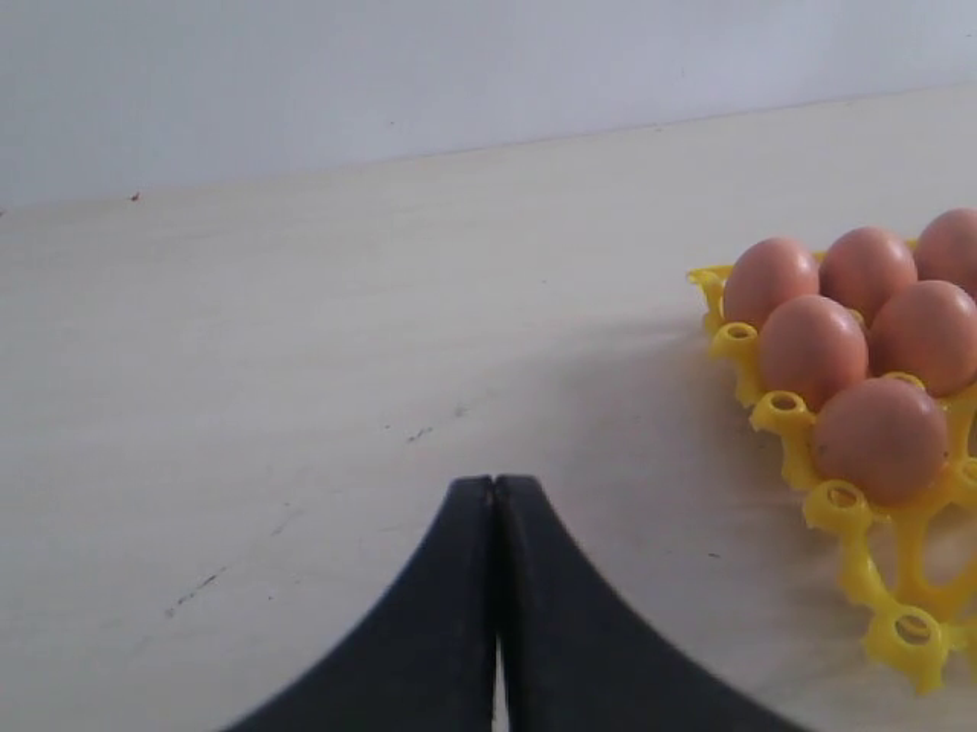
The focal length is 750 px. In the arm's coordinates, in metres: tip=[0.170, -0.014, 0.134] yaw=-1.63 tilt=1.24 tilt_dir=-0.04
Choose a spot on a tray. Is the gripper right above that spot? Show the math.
Tray: pixel (893, 635)
Going straight down, the gripper lands: below the image
Offset right in the image ≈ 0.115 m
Offset up in the image ≈ 0.047 m
Image right, in the arm's axes = (cos(yaw), sin(yaw)) = (cos(-1.63), sin(-1.63)) = (-0.059, -0.998)
Image up, in the arm's axes = (-sin(yaw), cos(yaw)) = (0.998, -0.059)
Move = offset right × image right + offset up × image up = 0.115 × (-0.059, -0.998) + 0.047 × (0.998, -0.059) = (0.040, -0.118) m
New position = tip + move = (0.170, -0.014) + (0.040, -0.118) = (0.210, -0.132) m
Distance to move = √(0.040² + (-0.118)²) = 0.125 m
Lined up (within 0.02 m)? 0.125 ≥ 0.02, so no
